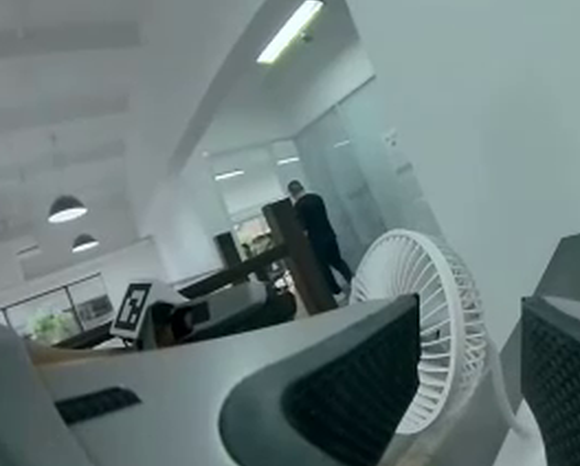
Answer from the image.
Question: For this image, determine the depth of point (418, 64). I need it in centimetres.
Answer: 91.7 cm

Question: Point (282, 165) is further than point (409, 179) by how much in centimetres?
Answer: 150.2 cm

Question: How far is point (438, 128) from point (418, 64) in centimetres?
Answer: 22.2 cm

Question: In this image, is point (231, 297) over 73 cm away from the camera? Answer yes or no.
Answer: No

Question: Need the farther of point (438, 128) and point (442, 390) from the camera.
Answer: Point (438, 128)

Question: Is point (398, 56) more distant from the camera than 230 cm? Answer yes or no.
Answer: No

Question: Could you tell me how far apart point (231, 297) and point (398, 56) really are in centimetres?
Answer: 97.8 cm

